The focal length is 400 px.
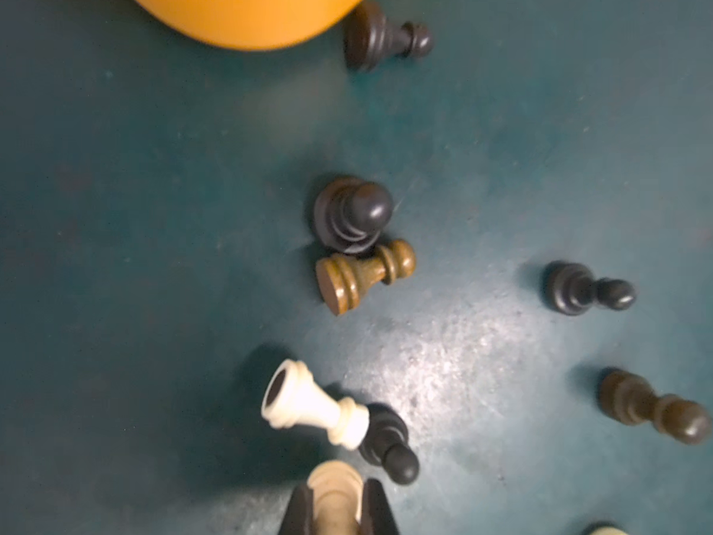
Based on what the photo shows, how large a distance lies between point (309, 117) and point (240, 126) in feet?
0.064

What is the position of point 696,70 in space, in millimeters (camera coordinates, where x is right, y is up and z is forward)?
(111, 60, 140)

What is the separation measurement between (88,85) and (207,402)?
85mm

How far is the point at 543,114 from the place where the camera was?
129 mm

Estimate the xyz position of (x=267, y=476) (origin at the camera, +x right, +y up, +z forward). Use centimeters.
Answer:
(-2.6, -5.7, 11.1)

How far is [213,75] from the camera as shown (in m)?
0.108

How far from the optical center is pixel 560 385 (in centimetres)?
13.1

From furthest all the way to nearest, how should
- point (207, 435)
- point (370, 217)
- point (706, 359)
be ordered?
1. point (706, 359)
2. point (207, 435)
3. point (370, 217)

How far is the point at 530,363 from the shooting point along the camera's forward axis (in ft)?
0.423

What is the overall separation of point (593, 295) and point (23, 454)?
0.535ft

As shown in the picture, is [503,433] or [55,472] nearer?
[55,472]

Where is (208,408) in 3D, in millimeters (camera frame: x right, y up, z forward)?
(-42, -37, 108)

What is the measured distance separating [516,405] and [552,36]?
0.351 ft

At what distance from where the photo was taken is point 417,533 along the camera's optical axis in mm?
121

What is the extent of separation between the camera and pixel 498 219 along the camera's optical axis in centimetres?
12.6

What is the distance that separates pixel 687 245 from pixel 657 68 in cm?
5.5

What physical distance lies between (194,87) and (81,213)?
0.142 ft

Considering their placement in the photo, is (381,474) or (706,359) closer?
(381,474)

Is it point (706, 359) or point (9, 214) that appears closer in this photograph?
point (9, 214)

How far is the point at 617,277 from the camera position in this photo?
0.135m

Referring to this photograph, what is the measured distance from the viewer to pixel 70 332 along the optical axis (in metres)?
0.101

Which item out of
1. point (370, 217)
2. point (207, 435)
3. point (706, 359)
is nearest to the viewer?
point (370, 217)

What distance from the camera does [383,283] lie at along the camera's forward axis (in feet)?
0.389
